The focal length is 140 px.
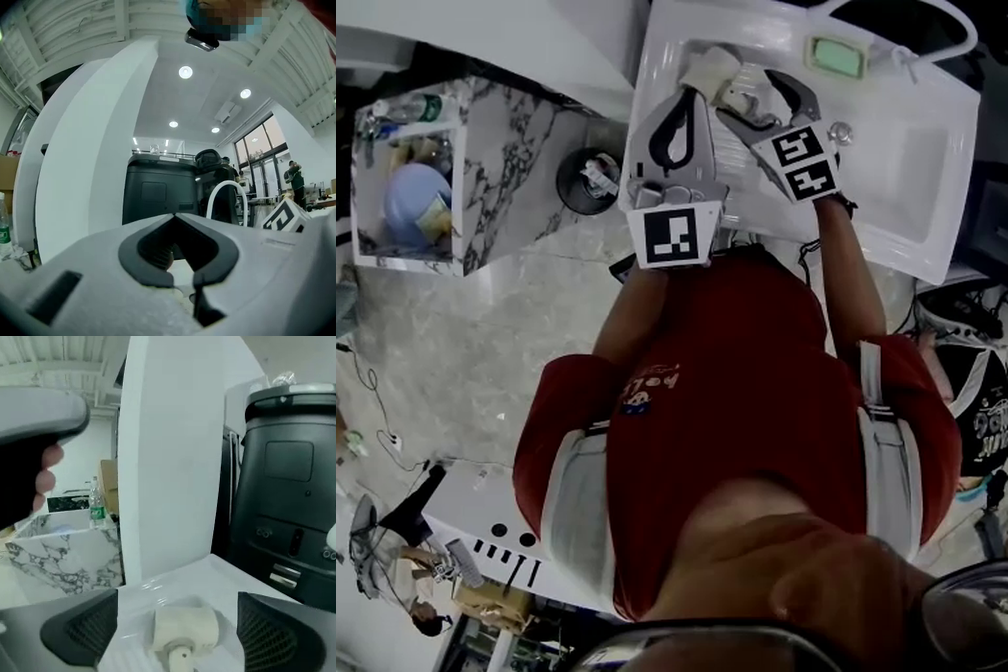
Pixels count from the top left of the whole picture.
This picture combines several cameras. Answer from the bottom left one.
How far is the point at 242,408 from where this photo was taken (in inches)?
56.85

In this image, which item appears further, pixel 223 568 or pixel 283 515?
pixel 283 515

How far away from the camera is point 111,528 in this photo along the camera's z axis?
56.4cm

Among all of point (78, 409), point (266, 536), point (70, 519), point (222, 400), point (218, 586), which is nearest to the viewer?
point (78, 409)

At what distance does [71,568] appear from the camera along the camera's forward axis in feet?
1.63

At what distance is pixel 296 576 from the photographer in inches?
13.16

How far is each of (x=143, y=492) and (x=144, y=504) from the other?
2.6 centimetres

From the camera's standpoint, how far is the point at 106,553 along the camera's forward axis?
1.851 feet

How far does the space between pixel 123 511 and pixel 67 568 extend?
0.36 metres

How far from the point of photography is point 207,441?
1.188ft

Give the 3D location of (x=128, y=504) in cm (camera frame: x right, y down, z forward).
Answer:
(-10.1, 0.0, 36.7)

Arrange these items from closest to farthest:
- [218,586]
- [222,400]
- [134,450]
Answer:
1. [218,586]
2. [134,450]
3. [222,400]

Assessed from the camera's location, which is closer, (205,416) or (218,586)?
(218,586)

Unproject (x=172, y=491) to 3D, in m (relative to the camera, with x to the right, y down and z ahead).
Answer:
(0.010, -0.030, 0.332)

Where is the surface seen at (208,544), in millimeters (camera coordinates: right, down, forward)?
(125, 124, 423)

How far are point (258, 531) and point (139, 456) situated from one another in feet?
1.48

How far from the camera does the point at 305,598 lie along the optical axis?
29.9 cm

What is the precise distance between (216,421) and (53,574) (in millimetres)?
776

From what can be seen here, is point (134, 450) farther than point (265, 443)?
No

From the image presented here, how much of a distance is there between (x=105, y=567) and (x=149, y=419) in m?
0.58

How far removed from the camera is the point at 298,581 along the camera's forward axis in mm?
328

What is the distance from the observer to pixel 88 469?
3444 mm

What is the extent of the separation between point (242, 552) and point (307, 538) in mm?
244
